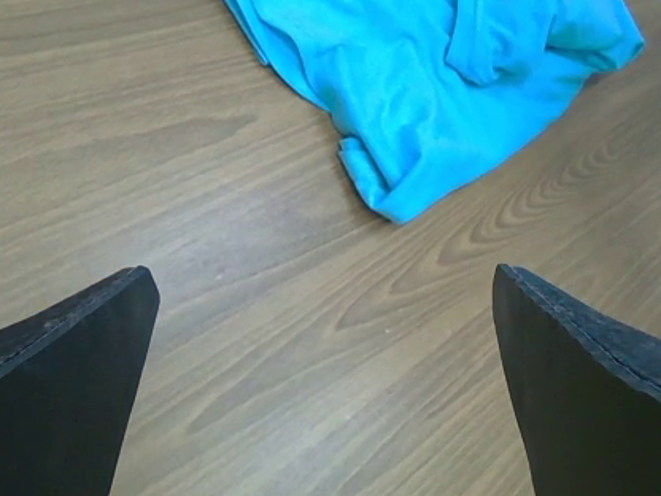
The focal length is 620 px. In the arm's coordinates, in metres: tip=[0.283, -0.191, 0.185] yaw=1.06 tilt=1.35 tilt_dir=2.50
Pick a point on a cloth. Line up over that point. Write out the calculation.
Cloth: at (447, 23)
Going straight down, the gripper lands at: (146, 382)
Error right in the image ≈ 0.184 m
Error up in the image ≈ 0.276 m
Image right, in the arm's axes = (cos(yaw), sin(yaw)) = (cos(1.06), sin(1.06)) = (0.489, 0.872)
Image up, in the arm's axes = (-sin(yaw), cos(yaw)) = (-0.872, 0.489)
Move = error right * image right + error up * image up = 0.184 * (0.489, 0.872) + 0.276 * (-0.872, 0.489) = (-0.151, 0.295) m
Goal = tip + move = (0.283, -0.191) + (-0.151, 0.295) = (0.132, 0.104) m
Length of the move = sqrt((-0.151)^2 + 0.295^2) = 0.331 m
Lined up already (within 0.02 m)? 0.331 >= 0.02, so no
